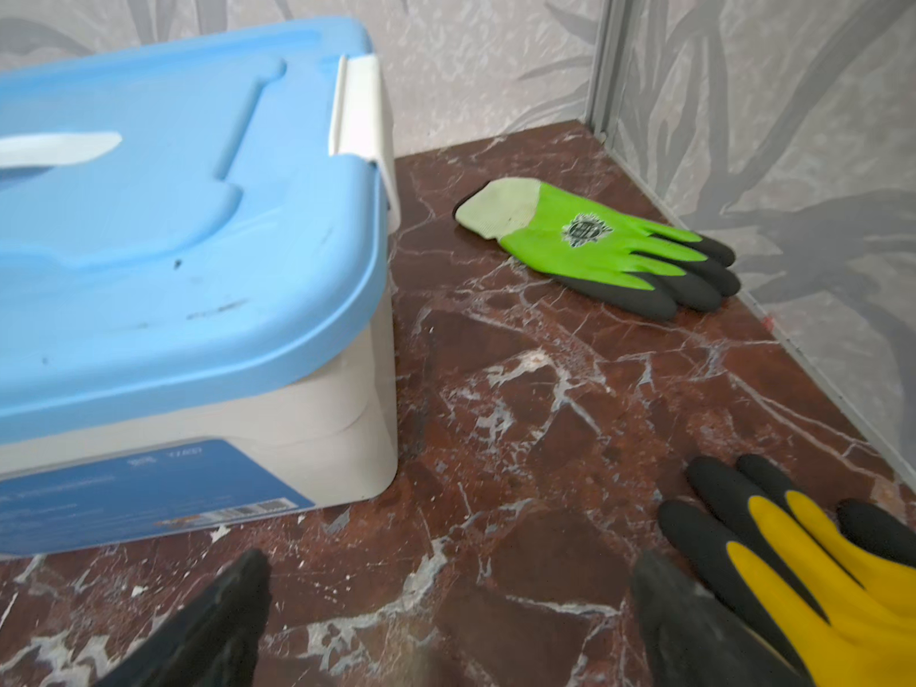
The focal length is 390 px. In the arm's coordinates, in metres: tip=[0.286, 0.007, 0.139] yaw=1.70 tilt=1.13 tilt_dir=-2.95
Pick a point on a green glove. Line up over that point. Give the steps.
Green glove: pixel (595, 243)
Going straight down, the gripper lands at: (474, 621)
Offset right in the picture ≈ 0.119 m
Offset up in the picture ≈ 0.253 m
Picture right, in the arm's axes = (cos(yaw), sin(yaw)) = (cos(1.70), sin(1.70)) = (-0.129, 0.992)
Picture up, in the arm's axes = (-sin(yaw), cos(yaw)) = (-0.992, -0.129)
Move = offset right × picture right + offset up × picture up = 0.119 × (-0.129, 0.992) + 0.253 × (-0.992, -0.129) = (-0.266, 0.085) m
New position = tip + move = (0.286, 0.007) + (-0.266, 0.085) = (0.020, 0.092) m
Distance to move = √((-0.266)² + 0.085²) = 0.279 m
Lined up before the move (within 0.02 m)? 0.279 ≥ 0.02, so no
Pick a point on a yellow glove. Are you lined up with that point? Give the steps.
Yellow glove: pixel (862, 594)
Going straight down, the gripper lands at: (474, 621)
Offset right in the picture ≈ 0.172 m
Offset up in the picture ≈ 0.005 m
Picture right, in the arm's axes = (cos(yaw), sin(yaw)) = (cos(1.70), sin(1.70)) = (-0.129, 0.992)
Picture up, in the arm's axes = (-sin(yaw), cos(yaw)) = (-0.992, -0.129)
Move = offset right × picture right + offset up × picture up = 0.172 × (-0.129, 0.992) + 0.005 × (-0.992, -0.129) = (-0.027, 0.170) m
New position = tip + move = (0.286, 0.007) + (-0.027, 0.170) = (0.259, 0.177) m
Distance to move = √((-0.027)² + 0.170²) = 0.172 m
Lined up (within 0.02 m)? 0.172 ≥ 0.02, so no
